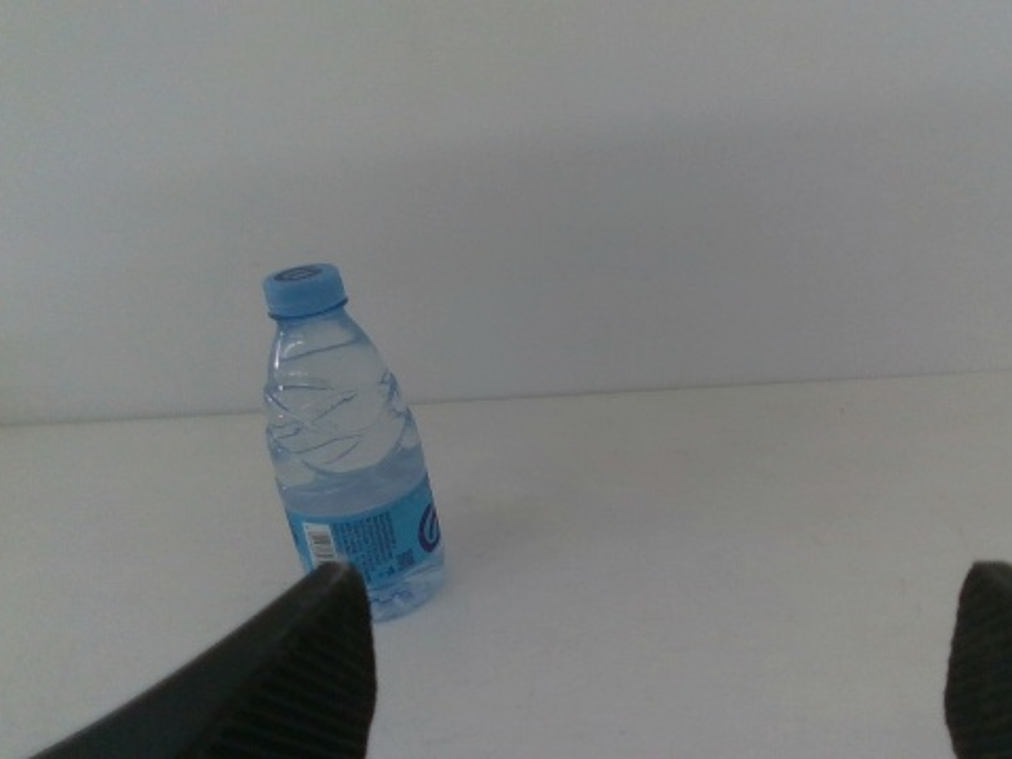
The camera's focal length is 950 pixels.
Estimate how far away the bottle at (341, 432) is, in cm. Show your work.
Physical span ≈ 16.3 cm
Opposite edges: (302, 266), (386, 619)
Span in pixels = √((386 - 302)² + (619 - 266)²) = 363 px
Depth = focal length · physical span / span in pixels = 950 · 16.3 / 363 = 42.7 cm
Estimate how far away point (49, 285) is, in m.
0.67
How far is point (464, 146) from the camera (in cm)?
59.7
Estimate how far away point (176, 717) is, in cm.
8.0
